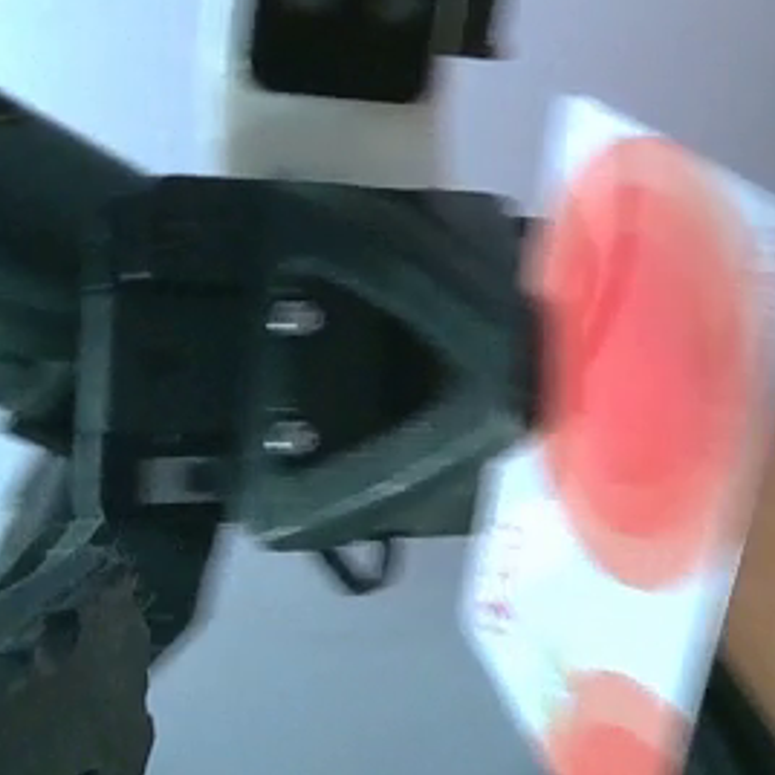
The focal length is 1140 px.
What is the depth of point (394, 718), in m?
0.810
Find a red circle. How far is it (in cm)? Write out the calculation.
Position in the image: (643, 261)
Opposite edges: (644, 137), (644, 588)
Apparent size = 588 - 137 = 451 px
Real size ≈ 5.2 cm
Depth = focal length * real size / apparent size = 1140 * 5.2 / 451 = 13.1 cm
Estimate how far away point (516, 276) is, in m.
0.175
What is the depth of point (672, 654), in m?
0.122
